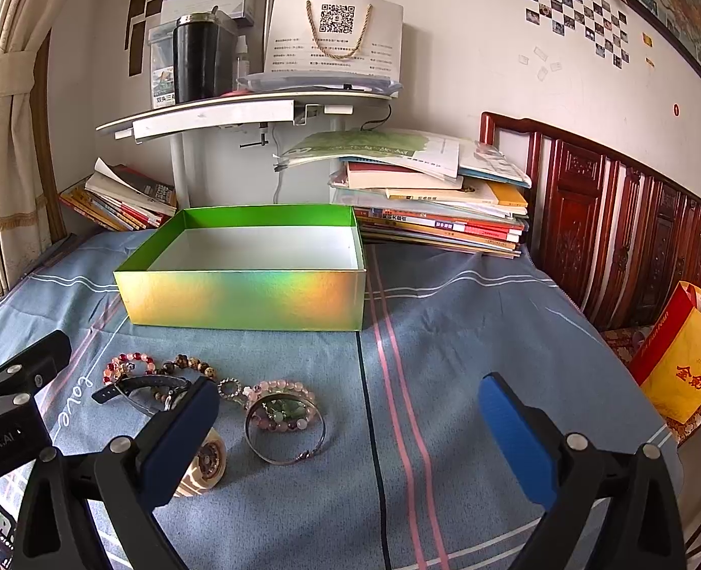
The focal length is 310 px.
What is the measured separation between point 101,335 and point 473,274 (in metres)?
0.482

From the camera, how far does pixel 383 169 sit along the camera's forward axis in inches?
16.44

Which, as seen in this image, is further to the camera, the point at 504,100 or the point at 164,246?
the point at 504,100

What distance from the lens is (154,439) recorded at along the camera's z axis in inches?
2.46

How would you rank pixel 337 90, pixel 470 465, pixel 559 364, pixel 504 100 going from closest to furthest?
1. pixel 470 465
2. pixel 559 364
3. pixel 337 90
4. pixel 504 100

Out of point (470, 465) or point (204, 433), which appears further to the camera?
point (470, 465)

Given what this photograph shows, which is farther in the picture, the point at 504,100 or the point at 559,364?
the point at 504,100

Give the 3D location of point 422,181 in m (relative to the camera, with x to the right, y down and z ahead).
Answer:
(0.104, -0.148, 0.423)

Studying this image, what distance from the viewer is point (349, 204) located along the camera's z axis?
0.448m

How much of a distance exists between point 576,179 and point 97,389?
1020mm

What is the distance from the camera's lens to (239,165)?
0.639 m

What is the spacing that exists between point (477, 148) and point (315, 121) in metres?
0.334

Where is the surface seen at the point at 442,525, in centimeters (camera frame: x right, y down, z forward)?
(6.0, 15.7, 15.2)

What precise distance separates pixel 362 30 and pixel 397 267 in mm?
415

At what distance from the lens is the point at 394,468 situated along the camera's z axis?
7.58 inches

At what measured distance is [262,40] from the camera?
41.7cm

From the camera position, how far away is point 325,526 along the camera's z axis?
15.3cm

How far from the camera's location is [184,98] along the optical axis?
368 mm

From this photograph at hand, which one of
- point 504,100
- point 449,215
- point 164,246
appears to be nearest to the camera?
point 164,246

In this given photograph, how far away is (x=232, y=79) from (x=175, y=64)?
114 millimetres

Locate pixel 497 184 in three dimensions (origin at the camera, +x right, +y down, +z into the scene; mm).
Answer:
(249, -170, 468)

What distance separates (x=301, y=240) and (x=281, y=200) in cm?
27.3

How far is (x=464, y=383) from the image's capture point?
10.38 inches
